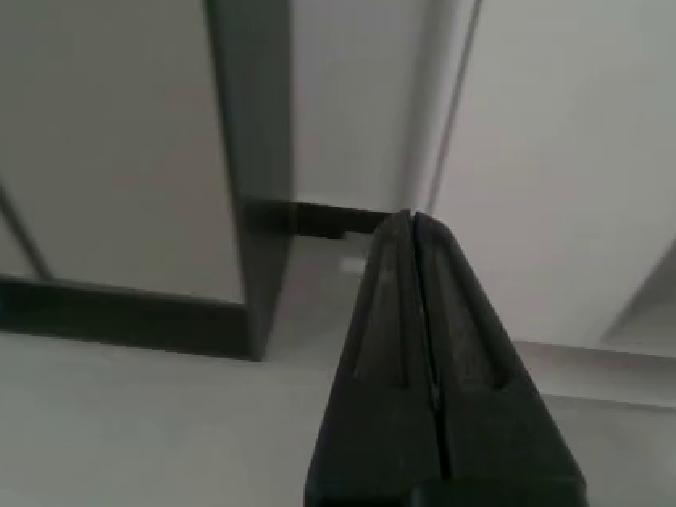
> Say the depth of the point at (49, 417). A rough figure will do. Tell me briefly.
73 cm.
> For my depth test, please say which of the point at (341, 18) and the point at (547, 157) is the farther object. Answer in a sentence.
The point at (341, 18) is more distant.
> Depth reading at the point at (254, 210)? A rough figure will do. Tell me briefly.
Somewhere near 63 cm.
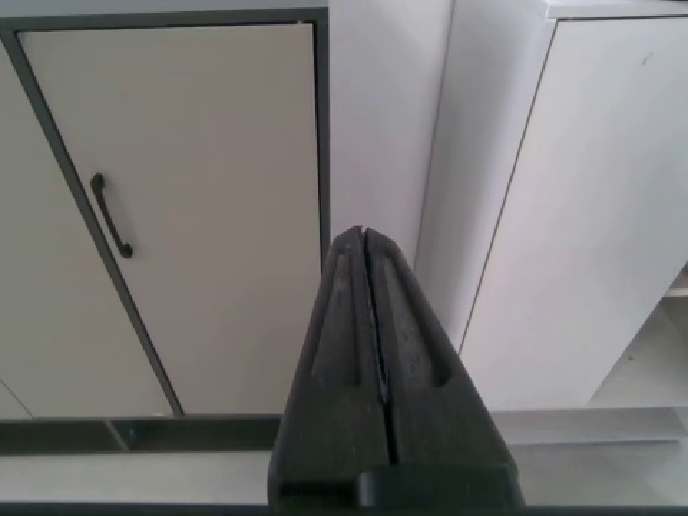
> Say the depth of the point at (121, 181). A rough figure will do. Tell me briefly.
49 cm.
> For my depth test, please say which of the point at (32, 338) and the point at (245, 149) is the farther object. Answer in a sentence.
The point at (32, 338) is more distant.
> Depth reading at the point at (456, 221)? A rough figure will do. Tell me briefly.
Somewhere near 65 cm.
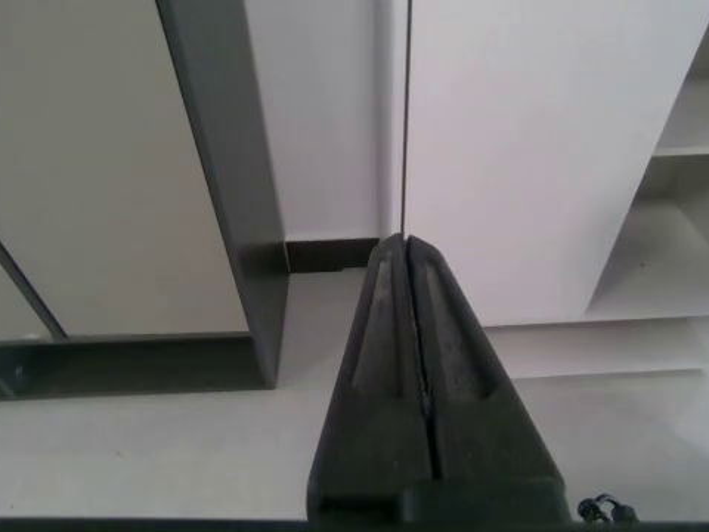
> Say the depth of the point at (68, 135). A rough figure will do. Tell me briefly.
47 cm.
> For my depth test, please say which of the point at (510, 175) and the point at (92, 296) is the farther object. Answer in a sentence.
The point at (92, 296) is more distant.
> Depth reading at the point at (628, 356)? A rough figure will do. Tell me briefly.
Somewhere near 73 cm.
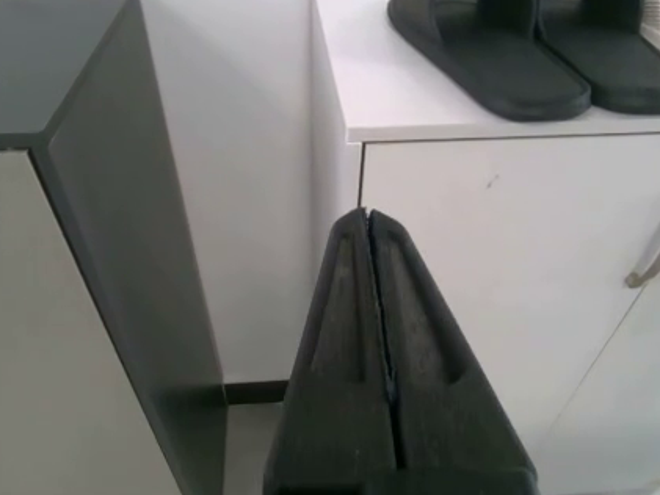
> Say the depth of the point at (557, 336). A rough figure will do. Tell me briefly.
49 cm.
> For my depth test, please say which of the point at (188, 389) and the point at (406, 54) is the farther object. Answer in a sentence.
The point at (188, 389) is more distant.
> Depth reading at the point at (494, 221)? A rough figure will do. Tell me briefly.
Somewhere near 40 cm.
